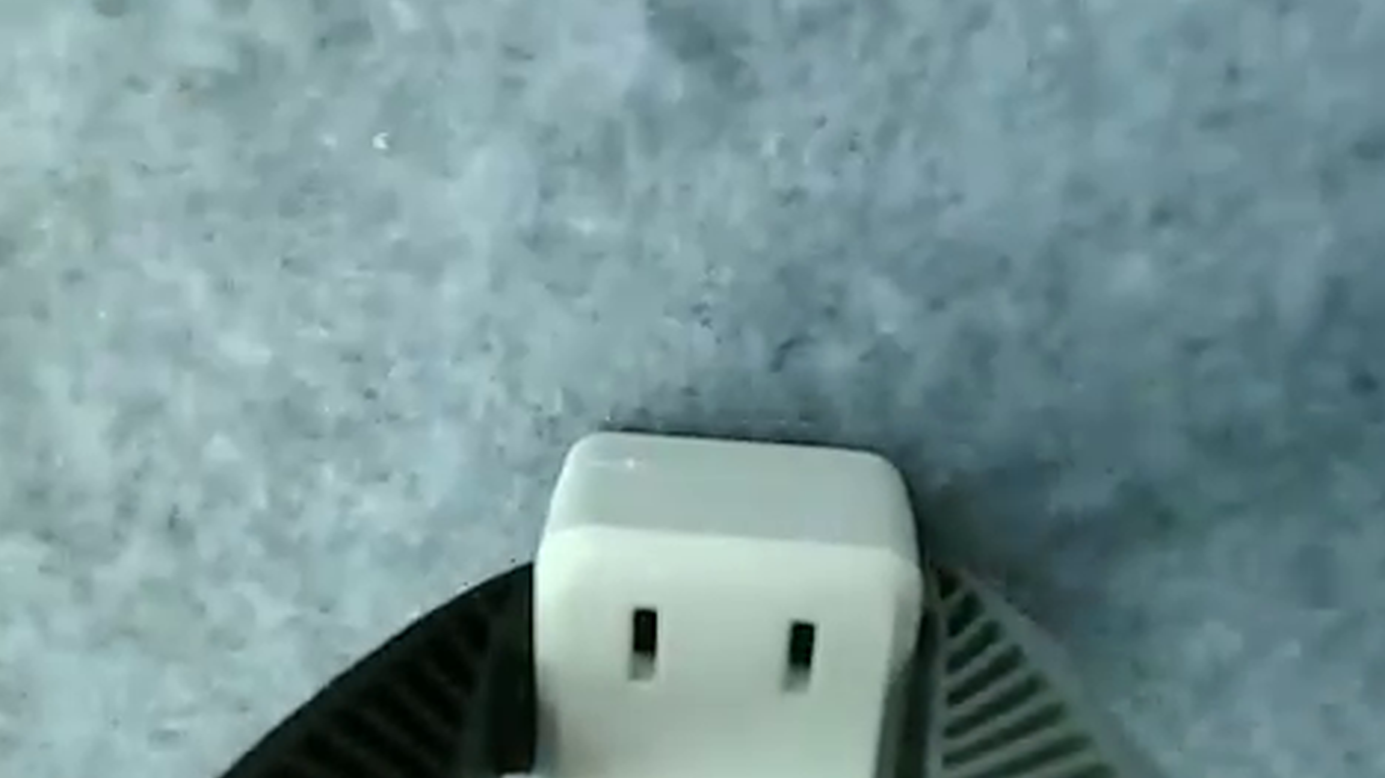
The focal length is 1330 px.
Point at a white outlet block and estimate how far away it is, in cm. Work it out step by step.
Position in the image: (717, 746)
Opposite edges: (540, 721), (880, 741)
Size in the image = √((880 − 540)² + (741 − 721)²) = 341 px
Physical size ≈ 2.8 cm
Depth = focal length × physical size / size in the image = 1330 × 2.8 / 341 = 10.9 cm
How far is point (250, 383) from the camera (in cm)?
11.4
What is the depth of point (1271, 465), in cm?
11.5
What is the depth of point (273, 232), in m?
0.108
